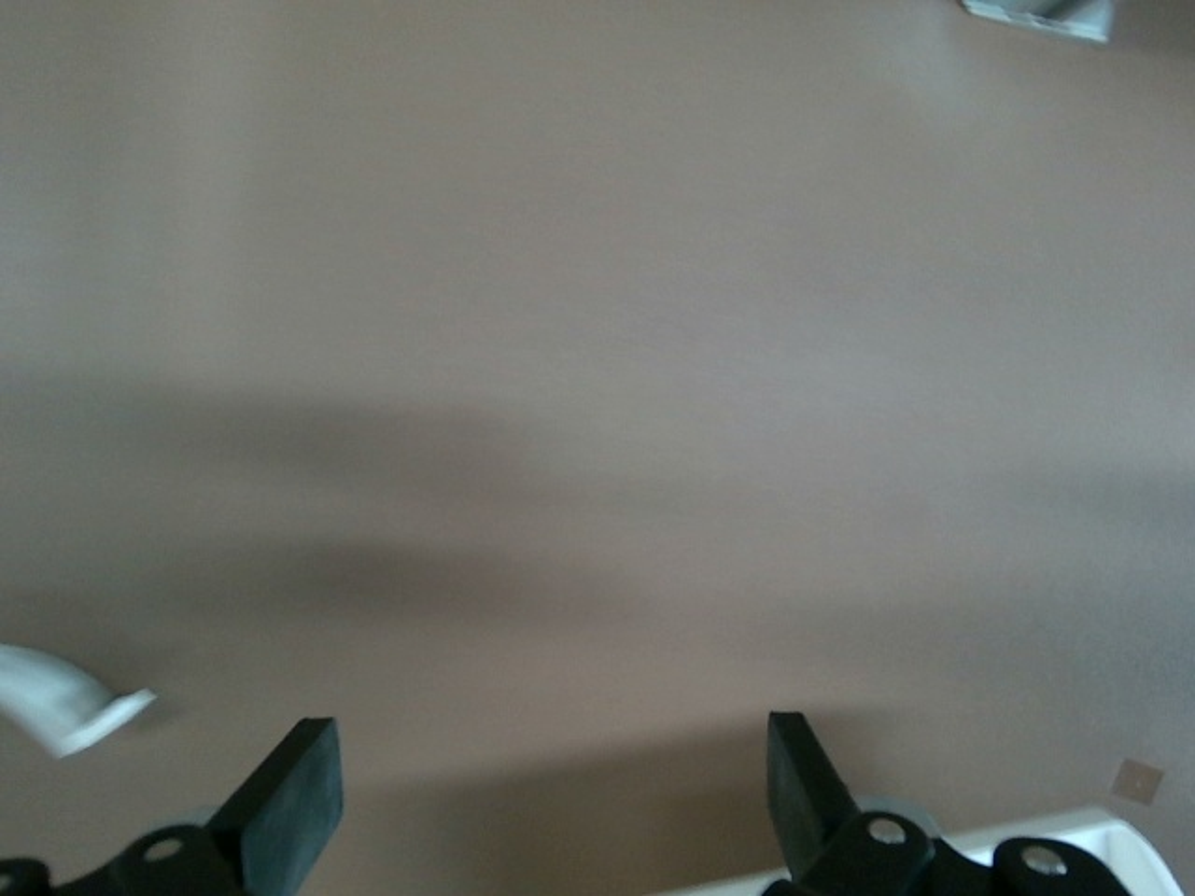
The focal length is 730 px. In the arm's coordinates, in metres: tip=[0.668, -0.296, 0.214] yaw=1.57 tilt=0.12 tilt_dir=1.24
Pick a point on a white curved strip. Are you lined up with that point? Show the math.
White curved strip: pixel (51, 699)
Where the gripper would land: (536, 522)
Offset right in the image ≈ -0.238 m
Offset up in the image ≈ -0.073 m
Image right, in the arm's axes = (cos(yaw), sin(yaw)) = (cos(1.57), sin(1.57)) = (0.001, 1.000)
Image up, in the arm's axes = (-sin(yaw), cos(yaw)) = (-1.000, 0.001)
Move = offset right × image right + offset up × image up = -0.238 × (0.001, 1.000) + (-0.073) × (-1.000, 0.001) = (0.073, -0.238) m
New position = tip + move = (0.668, -0.296) + (0.073, -0.238) = (0.741, -0.534) m
Distance to move = √(0.073² + (-0.238)²) = 0.249 m
Lined up (within 0.02 m)? 0.249 ≥ 0.02, so no
